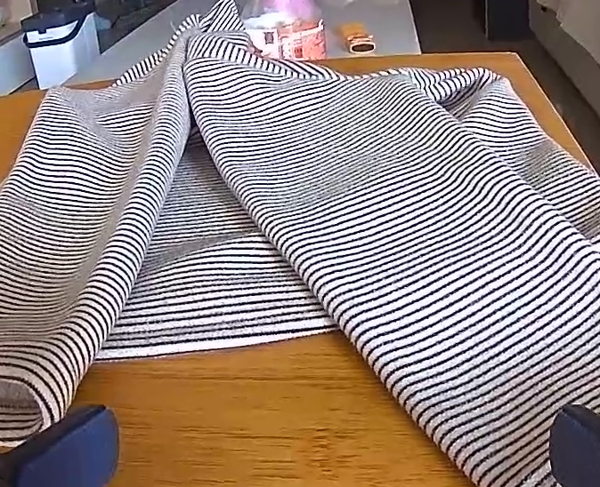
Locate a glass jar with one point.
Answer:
[280, 18]

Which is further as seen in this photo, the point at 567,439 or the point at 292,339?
the point at 292,339

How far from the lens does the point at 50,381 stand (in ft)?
0.648

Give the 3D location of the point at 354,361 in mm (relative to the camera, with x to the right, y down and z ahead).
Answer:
(19, 41, 232)

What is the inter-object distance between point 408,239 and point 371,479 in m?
0.111

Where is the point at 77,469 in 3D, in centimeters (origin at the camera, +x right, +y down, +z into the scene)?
(-4.0, 4.0, 10.9)

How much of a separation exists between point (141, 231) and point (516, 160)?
7.45 inches

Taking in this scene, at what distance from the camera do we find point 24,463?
0.095m

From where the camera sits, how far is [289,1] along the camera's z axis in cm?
86.8

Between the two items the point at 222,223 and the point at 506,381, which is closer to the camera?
the point at 506,381

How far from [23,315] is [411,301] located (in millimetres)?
146

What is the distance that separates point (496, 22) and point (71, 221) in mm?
2465

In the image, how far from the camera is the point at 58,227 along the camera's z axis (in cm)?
31.0

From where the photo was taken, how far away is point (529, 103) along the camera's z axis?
43.4 centimetres

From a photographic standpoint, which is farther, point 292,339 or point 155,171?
point 155,171

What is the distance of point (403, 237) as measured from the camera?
270mm

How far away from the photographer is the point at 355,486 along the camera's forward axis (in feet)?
0.608

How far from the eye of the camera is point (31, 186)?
13.26 inches
